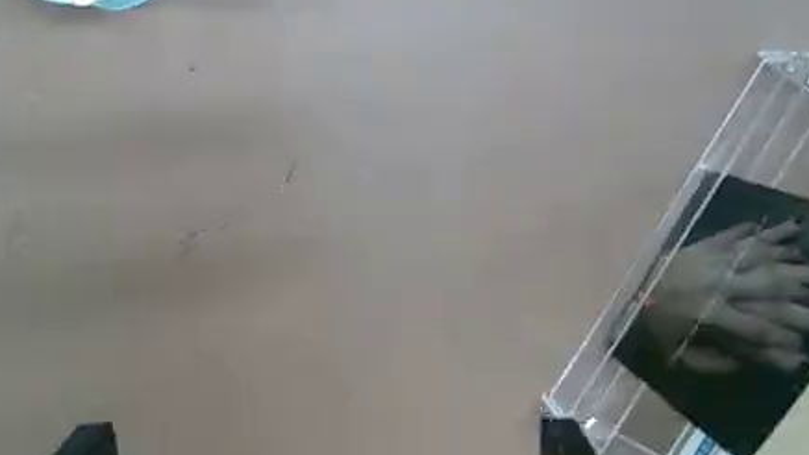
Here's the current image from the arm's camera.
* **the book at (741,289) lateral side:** right
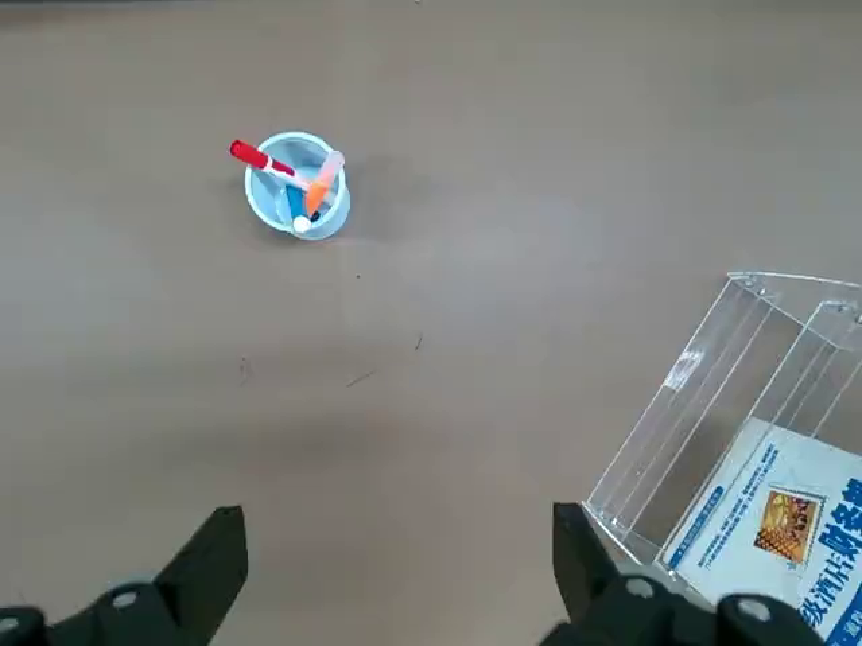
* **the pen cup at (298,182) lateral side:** left
